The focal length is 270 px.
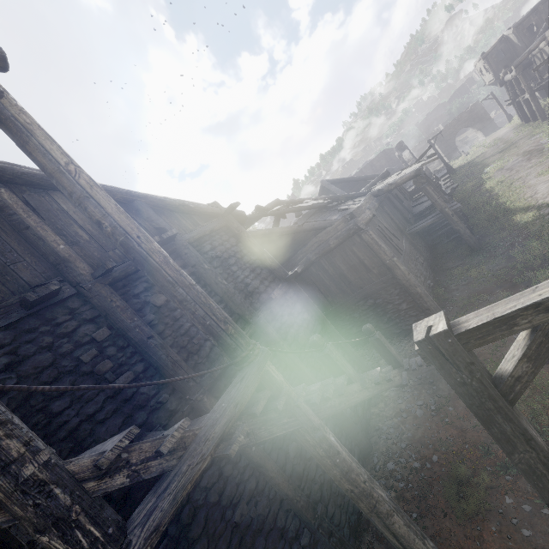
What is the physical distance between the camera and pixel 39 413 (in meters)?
3.80

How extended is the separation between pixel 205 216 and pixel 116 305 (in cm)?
417

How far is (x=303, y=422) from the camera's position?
384 cm

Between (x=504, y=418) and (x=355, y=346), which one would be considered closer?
(x=504, y=418)

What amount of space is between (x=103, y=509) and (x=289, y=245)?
35.7ft

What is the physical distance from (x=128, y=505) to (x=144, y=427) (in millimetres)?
989

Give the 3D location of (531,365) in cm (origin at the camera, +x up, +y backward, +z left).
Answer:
(-71, -213, -199)

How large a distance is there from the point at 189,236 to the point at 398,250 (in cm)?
884

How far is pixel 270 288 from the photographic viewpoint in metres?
8.55

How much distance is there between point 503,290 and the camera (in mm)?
9820

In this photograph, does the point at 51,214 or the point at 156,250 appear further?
the point at 51,214

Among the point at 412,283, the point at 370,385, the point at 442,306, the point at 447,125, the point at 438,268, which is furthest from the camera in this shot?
the point at 447,125

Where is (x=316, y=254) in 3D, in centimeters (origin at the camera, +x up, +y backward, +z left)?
(86, -1166, -180)

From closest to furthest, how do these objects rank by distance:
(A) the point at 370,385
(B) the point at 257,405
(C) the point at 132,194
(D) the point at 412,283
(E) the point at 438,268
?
(B) the point at 257,405 < (A) the point at 370,385 < (C) the point at 132,194 < (D) the point at 412,283 < (E) the point at 438,268

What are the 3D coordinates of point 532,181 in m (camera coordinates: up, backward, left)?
(5.11, -15.07, -14.15)

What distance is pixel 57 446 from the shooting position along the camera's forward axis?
3.74 metres

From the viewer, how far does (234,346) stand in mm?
3805

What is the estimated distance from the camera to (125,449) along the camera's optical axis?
2463mm

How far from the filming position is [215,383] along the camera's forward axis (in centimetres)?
567

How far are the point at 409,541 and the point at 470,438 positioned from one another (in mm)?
3556

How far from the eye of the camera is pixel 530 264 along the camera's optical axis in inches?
389

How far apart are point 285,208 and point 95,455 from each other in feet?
36.1

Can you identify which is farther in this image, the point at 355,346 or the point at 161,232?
the point at 355,346
